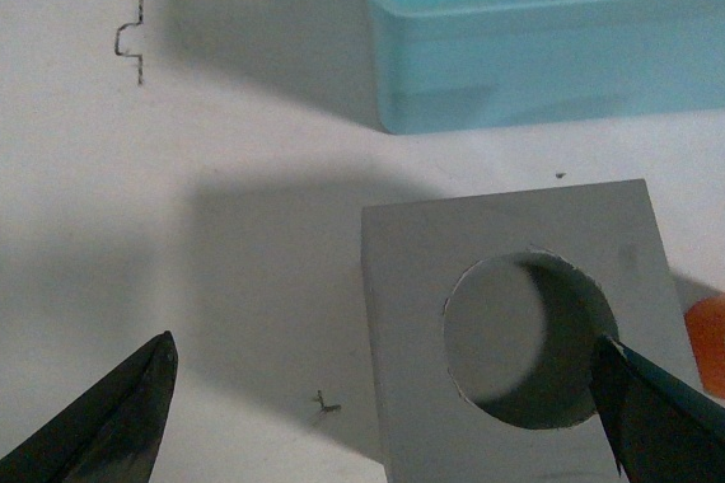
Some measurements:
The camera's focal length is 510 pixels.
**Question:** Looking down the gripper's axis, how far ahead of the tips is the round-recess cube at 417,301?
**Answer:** 4.2 cm

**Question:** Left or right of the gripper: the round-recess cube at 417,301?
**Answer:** right

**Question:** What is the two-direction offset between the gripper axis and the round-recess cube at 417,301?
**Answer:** right: 1.8 cm / down: 2.3 cm

